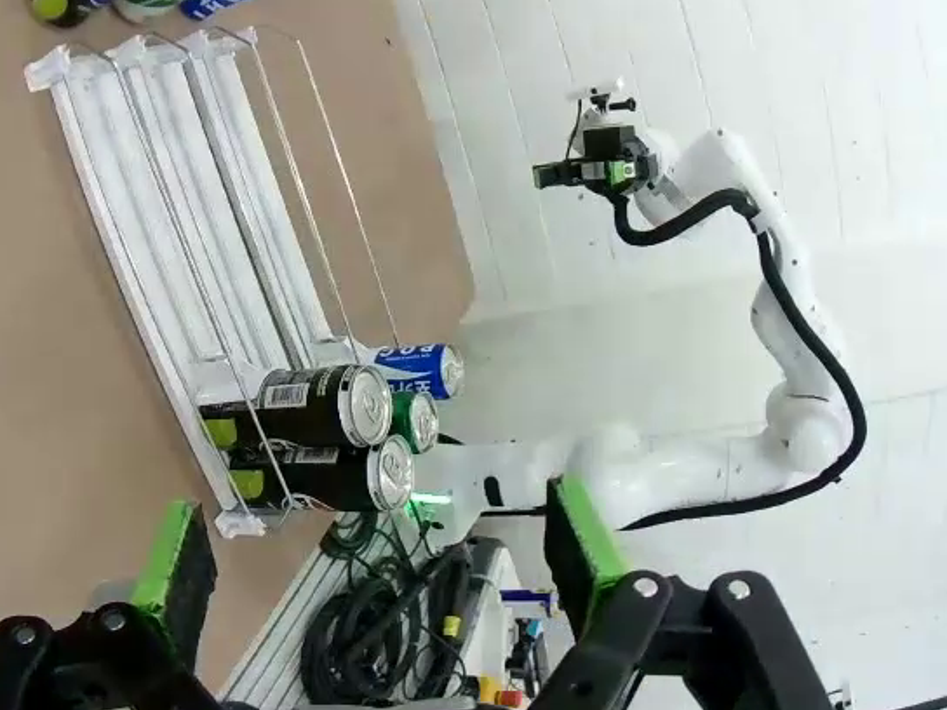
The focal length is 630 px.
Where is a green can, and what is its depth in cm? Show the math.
Position in the image: (415, 423)
Edge pixels: (414, 392), (414, 453)
Apparent size = 453 − 392 = 61 px
Actual size ≈ 4.7 cm
Depth = focal length × actual size / apparent size = 630 × 4.7 / 61 = 48.5 cm
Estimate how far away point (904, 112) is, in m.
1.408
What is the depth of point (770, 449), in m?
0.773
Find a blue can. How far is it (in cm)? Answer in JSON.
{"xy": [429, 369], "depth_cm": 54.5}
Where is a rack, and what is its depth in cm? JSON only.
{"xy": [174, 169], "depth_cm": 46.1}
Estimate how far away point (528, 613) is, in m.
1.190
